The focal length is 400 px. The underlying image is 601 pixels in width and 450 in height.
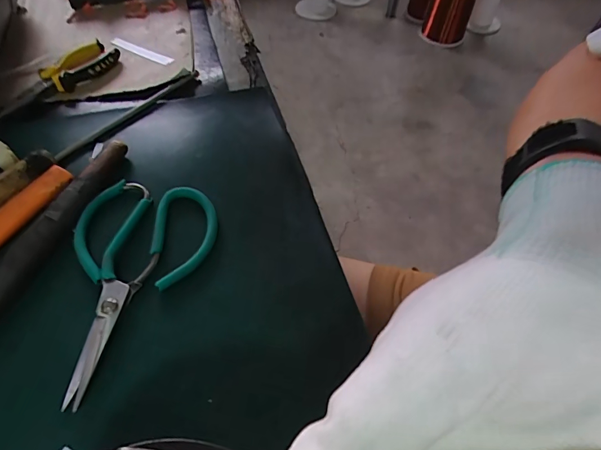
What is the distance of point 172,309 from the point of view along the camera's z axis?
290mm

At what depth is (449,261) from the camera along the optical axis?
135.3cm

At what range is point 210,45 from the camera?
0.533 meters

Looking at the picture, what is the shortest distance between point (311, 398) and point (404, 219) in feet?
4.140

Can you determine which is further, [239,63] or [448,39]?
[448,39]

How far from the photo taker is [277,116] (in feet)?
1.469

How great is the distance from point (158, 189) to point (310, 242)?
14.8cm

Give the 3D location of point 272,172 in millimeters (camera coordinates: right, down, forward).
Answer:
(-27, -51, 383)

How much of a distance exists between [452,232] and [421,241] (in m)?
0.123

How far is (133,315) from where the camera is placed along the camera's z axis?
28.2 centimetres

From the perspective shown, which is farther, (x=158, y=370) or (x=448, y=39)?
(x=448, y=39)

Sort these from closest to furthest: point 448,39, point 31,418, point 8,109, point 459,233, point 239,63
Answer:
1. point 31,418
2. point 8,109
3. point 239,63
4. point 459,233
5. point 448,39

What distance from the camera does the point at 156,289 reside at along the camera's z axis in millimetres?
297

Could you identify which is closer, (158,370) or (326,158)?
(158,370)

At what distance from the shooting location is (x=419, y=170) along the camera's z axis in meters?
1.641

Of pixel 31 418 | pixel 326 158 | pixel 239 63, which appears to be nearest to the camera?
pixel 31 418

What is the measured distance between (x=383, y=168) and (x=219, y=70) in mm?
1250

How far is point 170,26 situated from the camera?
555 mm

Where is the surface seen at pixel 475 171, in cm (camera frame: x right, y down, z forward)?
(71.0, -21.6, 164.7)

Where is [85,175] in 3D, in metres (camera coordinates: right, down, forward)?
(-0.190, -0.044, 0.344)

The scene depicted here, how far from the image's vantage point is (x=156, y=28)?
54.9 centimetres

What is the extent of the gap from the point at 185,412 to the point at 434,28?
2.604m

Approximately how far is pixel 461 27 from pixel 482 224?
61.41 inches
